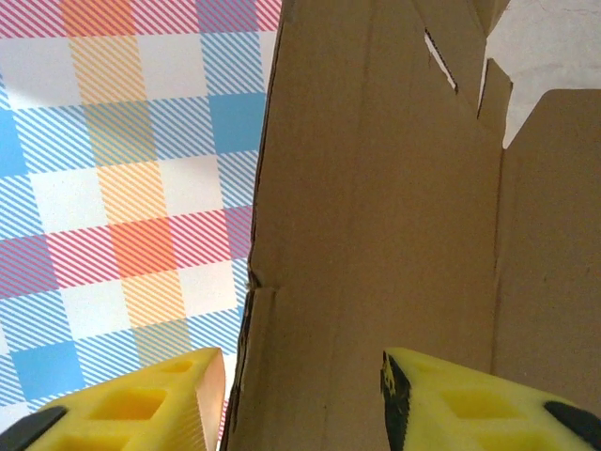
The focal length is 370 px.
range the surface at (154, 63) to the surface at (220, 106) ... 11 cm
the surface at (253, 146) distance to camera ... 59 cm
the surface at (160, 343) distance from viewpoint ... 62 cm
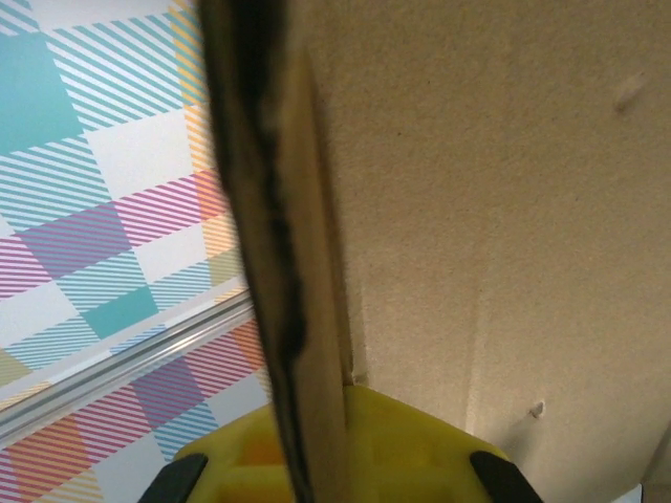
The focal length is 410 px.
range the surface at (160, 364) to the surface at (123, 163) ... 41 cm
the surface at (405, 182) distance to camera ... 12 cm
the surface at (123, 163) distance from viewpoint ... 39 cm
